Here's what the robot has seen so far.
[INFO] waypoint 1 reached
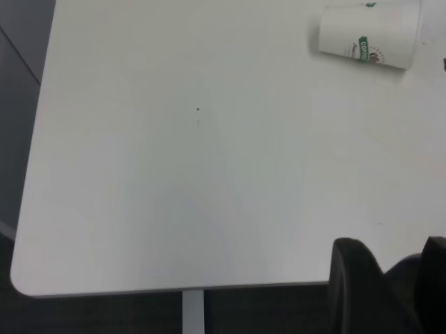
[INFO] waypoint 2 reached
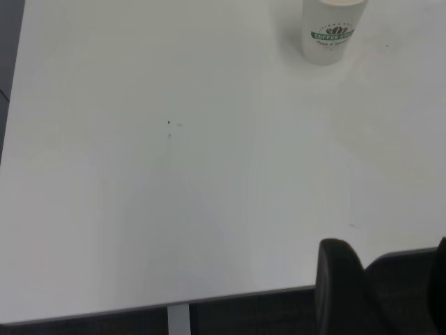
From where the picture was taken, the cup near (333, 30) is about 526 millimeters away.
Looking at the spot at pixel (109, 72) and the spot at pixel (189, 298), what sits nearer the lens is the spot at pixel (189, 298).
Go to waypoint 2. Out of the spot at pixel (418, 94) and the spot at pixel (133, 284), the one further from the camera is the spot at pixel (418, 94).
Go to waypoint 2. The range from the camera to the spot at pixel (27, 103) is 588 millimeters.
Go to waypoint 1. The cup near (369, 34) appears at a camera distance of 531 millimeters.
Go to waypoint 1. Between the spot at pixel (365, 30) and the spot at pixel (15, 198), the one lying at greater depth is the spot at pixel (15, 198).
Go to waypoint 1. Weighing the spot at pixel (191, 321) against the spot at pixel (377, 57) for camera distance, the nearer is the spot at pixel (377, 57).
